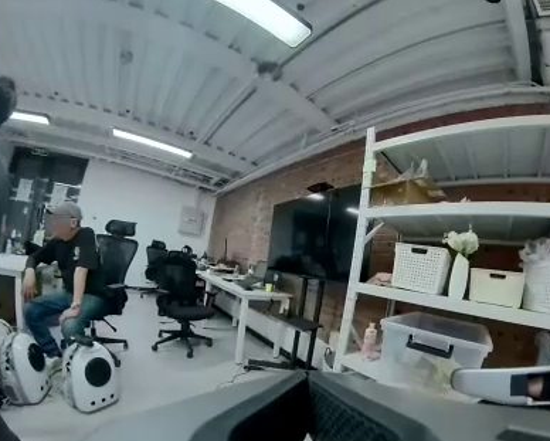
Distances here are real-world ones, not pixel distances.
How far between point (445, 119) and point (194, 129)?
3.233 meters

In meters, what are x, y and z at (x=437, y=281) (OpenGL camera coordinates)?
(0.719, -0.243, -0.765)

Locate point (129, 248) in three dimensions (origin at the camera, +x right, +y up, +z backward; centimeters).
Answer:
(-136.7, -21.1, -184.0)

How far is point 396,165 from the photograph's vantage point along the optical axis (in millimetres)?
1356

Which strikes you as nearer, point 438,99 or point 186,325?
point 438,99

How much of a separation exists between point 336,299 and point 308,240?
65.4 centimetres

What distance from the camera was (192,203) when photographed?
4.928 m

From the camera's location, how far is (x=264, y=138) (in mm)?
3321

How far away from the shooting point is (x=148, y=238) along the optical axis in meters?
4.263

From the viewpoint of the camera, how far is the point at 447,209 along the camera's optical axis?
79.8 centimetres

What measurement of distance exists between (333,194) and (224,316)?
278.7 cm

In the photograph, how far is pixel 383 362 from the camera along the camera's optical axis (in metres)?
0.681

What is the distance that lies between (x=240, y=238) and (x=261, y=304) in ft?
4.438

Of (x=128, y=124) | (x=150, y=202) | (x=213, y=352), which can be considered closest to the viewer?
(x=213, y=352)

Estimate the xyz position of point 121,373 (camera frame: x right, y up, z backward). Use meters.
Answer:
(-1.252, -1.106, -1.227)

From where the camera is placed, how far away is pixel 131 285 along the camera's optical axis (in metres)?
3.894

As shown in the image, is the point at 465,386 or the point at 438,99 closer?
the point at 465,386

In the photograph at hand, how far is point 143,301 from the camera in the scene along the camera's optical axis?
11.069 ft

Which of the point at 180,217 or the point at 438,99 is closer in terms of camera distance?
the point at 438,99

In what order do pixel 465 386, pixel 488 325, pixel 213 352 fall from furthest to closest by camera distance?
pixel 213 352 → pixel 488 325 → pixel 465 386

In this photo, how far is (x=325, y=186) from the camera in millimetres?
1817

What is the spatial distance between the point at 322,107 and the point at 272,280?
2098 mm

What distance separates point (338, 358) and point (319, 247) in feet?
2.765
